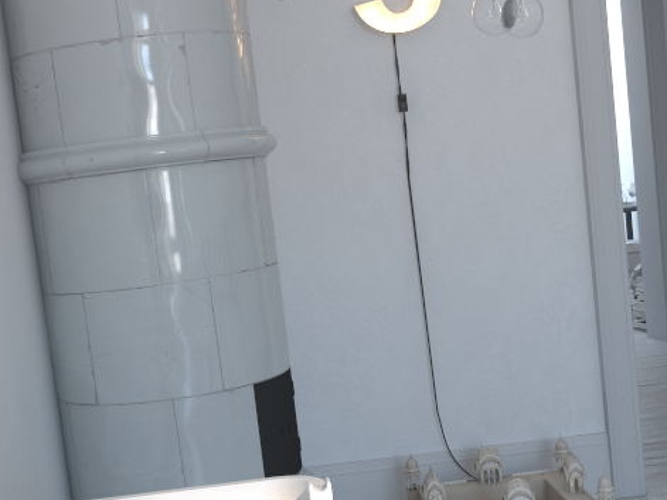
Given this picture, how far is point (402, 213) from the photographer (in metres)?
4.12

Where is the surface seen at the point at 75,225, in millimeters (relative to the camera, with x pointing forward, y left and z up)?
(3427, 706, 66)

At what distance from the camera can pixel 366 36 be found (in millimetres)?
4079

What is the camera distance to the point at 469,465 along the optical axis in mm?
4168

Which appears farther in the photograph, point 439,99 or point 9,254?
point 439,99

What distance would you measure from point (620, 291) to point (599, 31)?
834 mm

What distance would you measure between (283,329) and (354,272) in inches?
19.1

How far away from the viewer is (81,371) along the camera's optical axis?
348 cm

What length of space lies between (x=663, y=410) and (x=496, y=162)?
73.0 inches

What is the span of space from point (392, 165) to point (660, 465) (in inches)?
59.6

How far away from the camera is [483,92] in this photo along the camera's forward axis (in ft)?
13.5

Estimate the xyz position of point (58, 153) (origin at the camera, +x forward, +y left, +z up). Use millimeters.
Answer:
(3409, 747, 261)

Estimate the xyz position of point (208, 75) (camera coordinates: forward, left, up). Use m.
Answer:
(3.46, 0.34, 0.47)

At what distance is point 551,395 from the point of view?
13.8 ft

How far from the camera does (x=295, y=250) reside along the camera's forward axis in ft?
13.5

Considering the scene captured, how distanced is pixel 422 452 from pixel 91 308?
1.32m

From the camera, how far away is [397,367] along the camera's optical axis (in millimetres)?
4152

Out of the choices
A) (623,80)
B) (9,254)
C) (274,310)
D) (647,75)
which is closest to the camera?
(9,254)

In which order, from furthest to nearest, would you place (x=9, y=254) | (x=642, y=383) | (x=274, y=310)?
(x=642, y=383) → (x=274, y=310) → (x=9, y=254)

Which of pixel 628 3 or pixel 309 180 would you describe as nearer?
pixel 309 180

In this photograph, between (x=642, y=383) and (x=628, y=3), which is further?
(x=628, y=3)

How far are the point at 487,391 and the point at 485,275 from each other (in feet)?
1.27

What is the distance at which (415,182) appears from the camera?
4.12m
